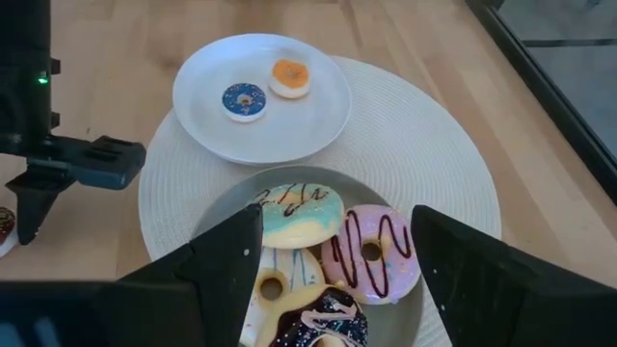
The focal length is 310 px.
Of the two objects the white plate seen at (318,116) and the grey plate seen at (224,204), the closer one to the fingertips is the grey plate.
Seen from the camera, the offset of the grey plate seen at (224,204) from the small purple donut seen at (243,99) is 2 mm left, 108 mm down and 71 mm back.
